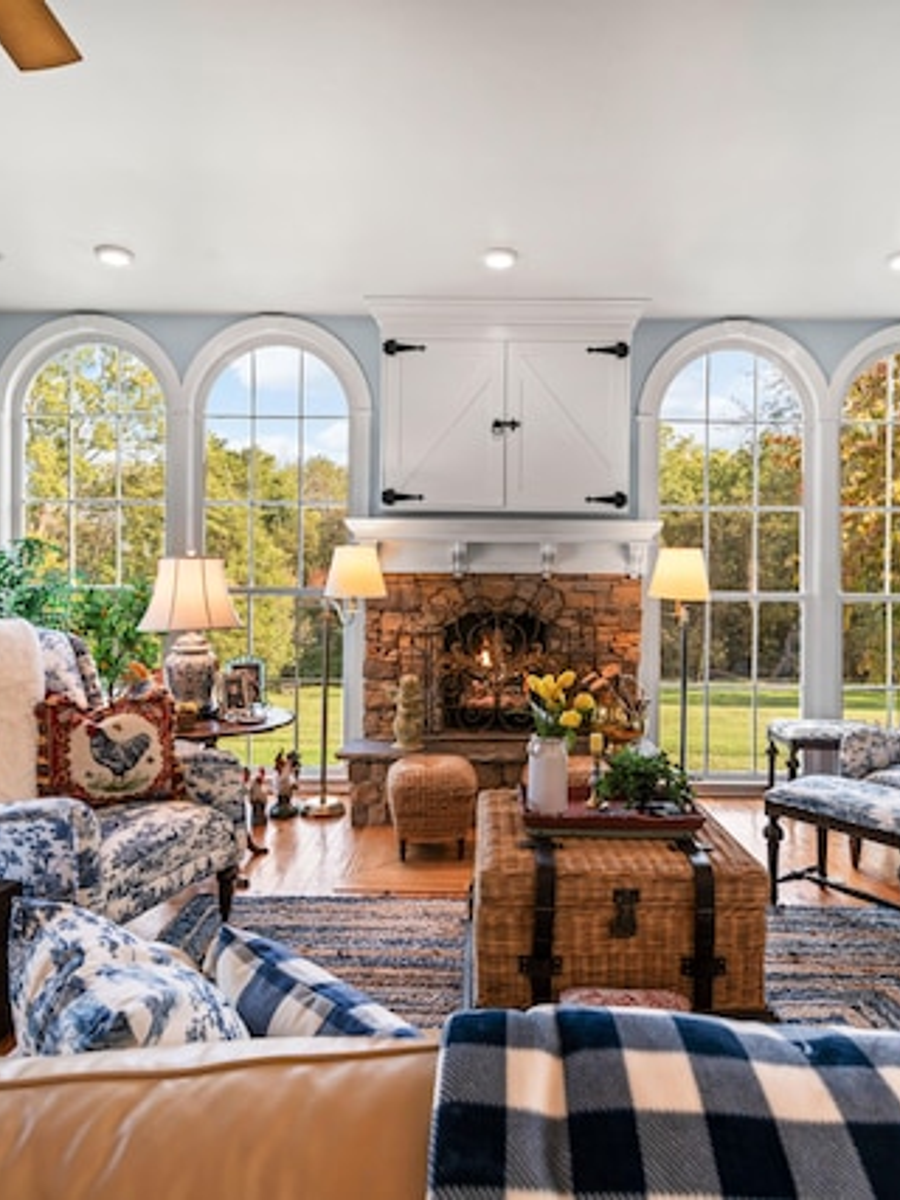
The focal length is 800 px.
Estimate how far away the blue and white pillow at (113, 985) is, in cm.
85.0
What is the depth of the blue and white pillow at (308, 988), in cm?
90.9
